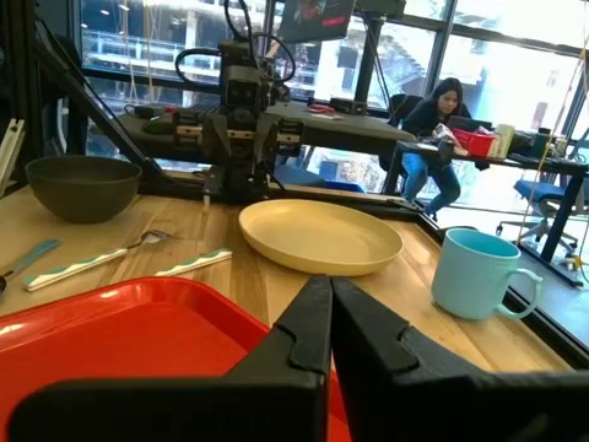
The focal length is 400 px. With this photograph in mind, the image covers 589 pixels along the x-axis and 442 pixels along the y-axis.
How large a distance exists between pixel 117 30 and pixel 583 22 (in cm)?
378.0

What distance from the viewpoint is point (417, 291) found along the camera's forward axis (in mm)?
520

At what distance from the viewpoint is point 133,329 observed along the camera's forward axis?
1.195ft

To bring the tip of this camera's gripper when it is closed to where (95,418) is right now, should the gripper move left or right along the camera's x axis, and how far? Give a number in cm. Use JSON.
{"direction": "left", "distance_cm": 3.0}

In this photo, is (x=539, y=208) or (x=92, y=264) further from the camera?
(x=539, y=208)

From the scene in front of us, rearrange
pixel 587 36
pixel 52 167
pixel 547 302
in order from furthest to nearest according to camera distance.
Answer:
pixel 587 36
pixel 547 302
pixel 52 167

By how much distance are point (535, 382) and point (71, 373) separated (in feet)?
1.15

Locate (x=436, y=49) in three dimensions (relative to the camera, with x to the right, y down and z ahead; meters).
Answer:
(1.174, -1.417, 3.288)

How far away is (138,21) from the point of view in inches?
126.34

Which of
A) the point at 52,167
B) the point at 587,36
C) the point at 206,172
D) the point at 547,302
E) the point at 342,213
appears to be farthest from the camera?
the point at 587,36

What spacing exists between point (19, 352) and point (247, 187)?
473 mm

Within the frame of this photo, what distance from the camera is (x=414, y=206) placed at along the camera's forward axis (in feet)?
2.73

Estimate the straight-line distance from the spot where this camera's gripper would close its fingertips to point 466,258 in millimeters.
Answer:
377

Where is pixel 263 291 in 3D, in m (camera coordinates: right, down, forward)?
(-0.036, 0.083, 0.470)

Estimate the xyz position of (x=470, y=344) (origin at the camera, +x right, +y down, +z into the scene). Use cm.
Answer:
(18.8, 13.2, 42.3)

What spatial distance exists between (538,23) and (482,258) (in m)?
3.68

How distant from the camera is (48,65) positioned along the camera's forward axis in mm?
627

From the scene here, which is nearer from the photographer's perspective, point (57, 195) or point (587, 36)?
point (57, 195)

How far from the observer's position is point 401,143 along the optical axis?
1030mm

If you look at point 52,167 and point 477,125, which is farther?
point 477,125

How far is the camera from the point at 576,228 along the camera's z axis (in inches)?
133.03

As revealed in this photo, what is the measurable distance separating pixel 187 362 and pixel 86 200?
306 millimetres

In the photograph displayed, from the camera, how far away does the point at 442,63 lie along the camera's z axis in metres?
3.32

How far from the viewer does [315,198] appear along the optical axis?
821 millimetres

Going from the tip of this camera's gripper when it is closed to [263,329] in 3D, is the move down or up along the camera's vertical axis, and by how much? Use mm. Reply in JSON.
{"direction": "down", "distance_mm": 79}

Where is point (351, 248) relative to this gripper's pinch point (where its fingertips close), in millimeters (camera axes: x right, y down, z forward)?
(78, 25, 519)

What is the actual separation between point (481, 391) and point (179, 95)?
3.67 metres
